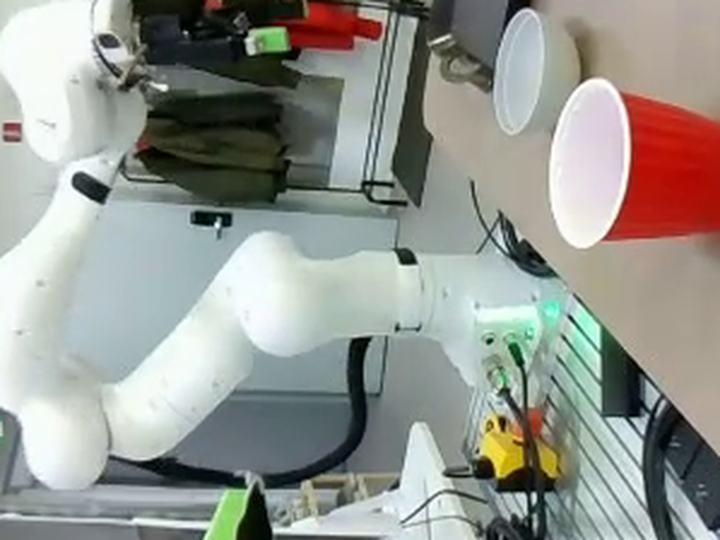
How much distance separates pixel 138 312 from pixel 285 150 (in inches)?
49.67

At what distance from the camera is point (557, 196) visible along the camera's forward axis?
525 mm

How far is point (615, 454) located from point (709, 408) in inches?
16.47

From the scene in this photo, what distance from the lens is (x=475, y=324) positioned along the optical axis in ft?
3.626

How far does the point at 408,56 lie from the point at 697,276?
4.377 meters

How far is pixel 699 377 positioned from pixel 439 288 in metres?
0.588

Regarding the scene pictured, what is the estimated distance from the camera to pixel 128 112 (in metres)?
0.958

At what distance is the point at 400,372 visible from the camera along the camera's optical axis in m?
4.703

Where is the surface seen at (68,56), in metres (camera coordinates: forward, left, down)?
(0.868, 0.312, -0.220)

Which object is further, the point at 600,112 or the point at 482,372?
the point at 482,372

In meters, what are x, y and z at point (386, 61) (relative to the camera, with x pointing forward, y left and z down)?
(4.739, -0.132, -1.152)

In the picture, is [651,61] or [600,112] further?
[651,61]

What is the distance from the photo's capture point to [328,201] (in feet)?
16.109

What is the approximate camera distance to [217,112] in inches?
174.35

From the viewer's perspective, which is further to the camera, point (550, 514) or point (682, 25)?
point (550, 514)

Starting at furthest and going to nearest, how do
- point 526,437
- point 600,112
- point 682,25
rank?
point 526,437
point 682,25
point 600,112

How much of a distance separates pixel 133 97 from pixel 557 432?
25.77 inches

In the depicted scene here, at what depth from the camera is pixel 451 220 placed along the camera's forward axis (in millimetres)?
4119

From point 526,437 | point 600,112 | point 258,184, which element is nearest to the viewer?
point 600,112

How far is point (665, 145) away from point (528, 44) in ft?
1.078

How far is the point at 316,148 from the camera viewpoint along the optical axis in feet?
16.053

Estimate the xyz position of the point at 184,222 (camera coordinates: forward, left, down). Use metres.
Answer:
(4.741, 0.974, -0.254)

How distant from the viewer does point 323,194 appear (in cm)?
489.9
